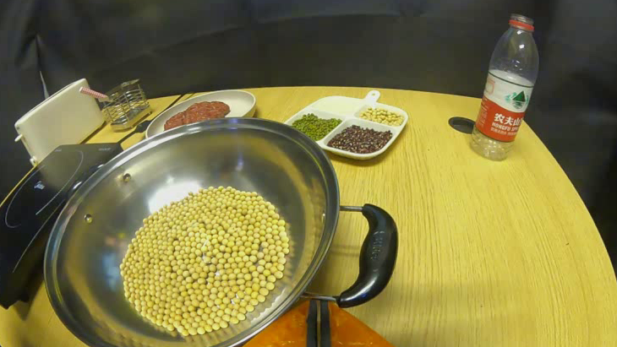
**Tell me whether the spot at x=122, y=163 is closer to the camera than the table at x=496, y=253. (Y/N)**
N

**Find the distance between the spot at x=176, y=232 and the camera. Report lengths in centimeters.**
roughly 23.9cm

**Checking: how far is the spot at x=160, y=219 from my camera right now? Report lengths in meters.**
roughly 0.255m

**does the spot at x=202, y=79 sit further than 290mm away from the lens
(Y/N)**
Y

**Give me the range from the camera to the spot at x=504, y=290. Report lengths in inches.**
roughly 6.5in

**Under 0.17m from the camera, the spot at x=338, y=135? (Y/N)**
N

